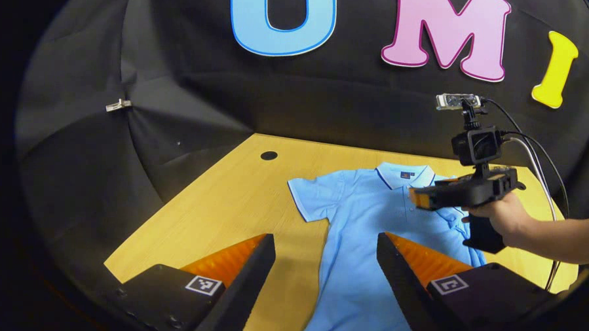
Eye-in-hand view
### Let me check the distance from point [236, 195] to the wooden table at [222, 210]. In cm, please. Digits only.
6.0

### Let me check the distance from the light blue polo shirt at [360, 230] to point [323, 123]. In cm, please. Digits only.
37.6

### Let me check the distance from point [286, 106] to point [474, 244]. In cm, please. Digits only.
58.8

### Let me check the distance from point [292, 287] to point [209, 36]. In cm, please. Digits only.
70.4

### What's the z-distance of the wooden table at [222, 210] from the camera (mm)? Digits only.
449

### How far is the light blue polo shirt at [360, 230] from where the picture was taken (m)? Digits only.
0.374

